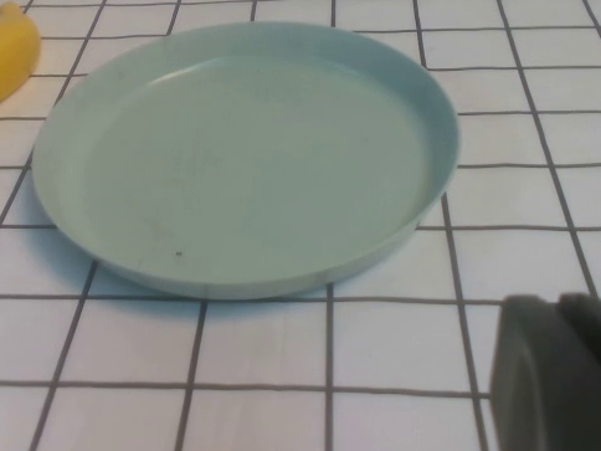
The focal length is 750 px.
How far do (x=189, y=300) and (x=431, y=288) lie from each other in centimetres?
9.9

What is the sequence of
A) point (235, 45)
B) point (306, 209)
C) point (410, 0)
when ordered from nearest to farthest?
point (306, 209), point (235, 45), point (410, 0)

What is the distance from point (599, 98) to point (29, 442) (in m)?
0.319

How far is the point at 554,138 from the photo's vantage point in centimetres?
37.9

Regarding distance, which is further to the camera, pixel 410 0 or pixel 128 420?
pixel 410 0

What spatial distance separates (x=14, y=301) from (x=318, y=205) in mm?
137

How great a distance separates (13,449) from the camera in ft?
0.863

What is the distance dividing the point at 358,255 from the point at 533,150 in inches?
5.01

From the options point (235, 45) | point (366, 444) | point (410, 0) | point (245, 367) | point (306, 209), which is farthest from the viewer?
point (410, 0)

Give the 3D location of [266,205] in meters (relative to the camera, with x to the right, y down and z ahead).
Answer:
(-0.016, -0.009, 0.344)

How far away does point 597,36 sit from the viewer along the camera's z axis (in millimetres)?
446

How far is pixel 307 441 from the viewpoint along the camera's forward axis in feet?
0.855

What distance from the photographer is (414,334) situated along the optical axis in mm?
292

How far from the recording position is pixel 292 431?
0.865 ft

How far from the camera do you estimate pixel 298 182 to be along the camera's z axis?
0.354 metres

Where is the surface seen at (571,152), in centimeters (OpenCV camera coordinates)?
(13.0, -3.5, 37.0)

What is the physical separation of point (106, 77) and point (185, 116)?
0.159ft

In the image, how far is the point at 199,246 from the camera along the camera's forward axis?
32.7 centimetres

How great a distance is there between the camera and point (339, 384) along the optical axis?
0.277 metres

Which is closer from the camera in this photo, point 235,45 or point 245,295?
point 245,295

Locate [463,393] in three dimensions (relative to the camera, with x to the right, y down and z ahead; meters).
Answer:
(0.058, 0.059, 0.272)

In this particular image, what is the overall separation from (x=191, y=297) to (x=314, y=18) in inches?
9.44

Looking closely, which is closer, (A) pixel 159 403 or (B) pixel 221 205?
(A) pixel 159 403
